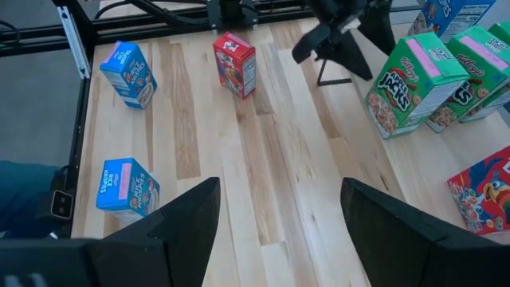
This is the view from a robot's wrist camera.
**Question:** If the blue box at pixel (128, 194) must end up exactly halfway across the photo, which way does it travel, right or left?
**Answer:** Right.

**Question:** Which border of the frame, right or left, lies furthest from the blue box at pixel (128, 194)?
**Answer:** Right.

